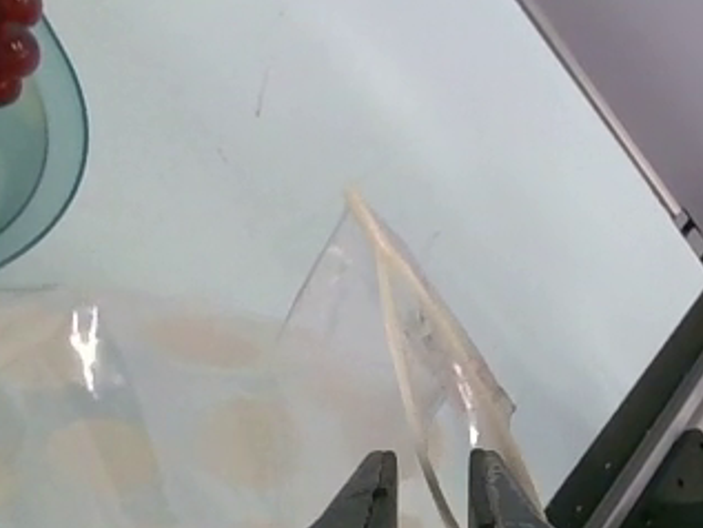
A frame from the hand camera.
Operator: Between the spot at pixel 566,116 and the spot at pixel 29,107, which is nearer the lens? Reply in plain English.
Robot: Of the two, the spot at pixel 29,107 and the spot at pixel 566,116, the one nearest the camera is the spot at pixel 29,107.
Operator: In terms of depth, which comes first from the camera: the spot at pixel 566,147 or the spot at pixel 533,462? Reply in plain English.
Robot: Of the spot at pixel 533,462 and the spot at pixel 566,147, the one nearer the lens is the spot at pixel 533,462.
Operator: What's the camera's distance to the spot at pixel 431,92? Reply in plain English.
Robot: In this image, the depth of the spot at pixel 431,92 is roughly 23.8 in.
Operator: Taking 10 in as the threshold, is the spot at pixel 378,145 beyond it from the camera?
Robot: Yes
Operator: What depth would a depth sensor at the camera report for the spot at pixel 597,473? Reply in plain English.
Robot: In this image, the depth of the spot at pixel 597,473 is roughly 22.4 in.
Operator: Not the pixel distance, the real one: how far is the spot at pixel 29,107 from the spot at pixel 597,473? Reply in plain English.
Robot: The distance separating the spot at pixel 29,107 and the spot at pixel 597,473 is roughly 16.1 in.
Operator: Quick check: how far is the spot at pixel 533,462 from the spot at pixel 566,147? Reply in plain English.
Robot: The straight-line distance between the spot at pixel 533,462 and the spot at pixel 566,147 is 9.8 in.
